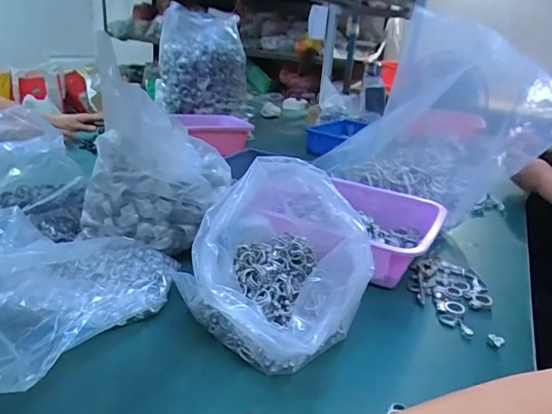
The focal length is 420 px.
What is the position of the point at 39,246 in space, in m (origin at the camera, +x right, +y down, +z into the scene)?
(-0.291, 0.049, 0.521)

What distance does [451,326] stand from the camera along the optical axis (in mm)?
532

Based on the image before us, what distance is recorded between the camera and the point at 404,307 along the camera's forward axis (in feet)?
1.85

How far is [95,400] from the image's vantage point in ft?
1.32

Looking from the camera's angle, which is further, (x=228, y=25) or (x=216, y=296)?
(x=228, y=25)

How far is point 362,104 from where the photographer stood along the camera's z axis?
1.27 m

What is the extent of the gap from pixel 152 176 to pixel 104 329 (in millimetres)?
197

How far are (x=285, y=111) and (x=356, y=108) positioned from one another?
40.8 cm

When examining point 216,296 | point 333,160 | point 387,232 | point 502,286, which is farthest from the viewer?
point 333,160

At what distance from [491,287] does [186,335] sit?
1.427 feet

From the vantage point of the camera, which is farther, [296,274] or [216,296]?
[296,274]

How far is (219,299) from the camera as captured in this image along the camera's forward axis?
41.2 cm

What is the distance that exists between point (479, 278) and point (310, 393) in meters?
0.35

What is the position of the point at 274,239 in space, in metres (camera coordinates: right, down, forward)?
(-0.003, 0.042, 0.544)

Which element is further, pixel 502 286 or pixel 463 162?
pixel 463 162

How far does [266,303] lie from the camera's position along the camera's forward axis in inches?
18.94

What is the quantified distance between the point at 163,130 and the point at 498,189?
76.4 centimetres

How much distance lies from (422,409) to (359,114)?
107.8cm

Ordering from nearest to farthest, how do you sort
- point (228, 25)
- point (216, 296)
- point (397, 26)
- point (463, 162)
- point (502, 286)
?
point (216, 296) → point (502, 286) → point (463, 162) → point (228, 25) → point (397, 26)

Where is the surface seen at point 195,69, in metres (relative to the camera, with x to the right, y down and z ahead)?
(-0.237, -0.403, 1.236)

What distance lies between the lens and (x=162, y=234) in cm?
59.7

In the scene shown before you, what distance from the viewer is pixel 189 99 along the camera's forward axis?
1.25 meters

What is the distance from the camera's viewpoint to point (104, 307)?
1.597 ft
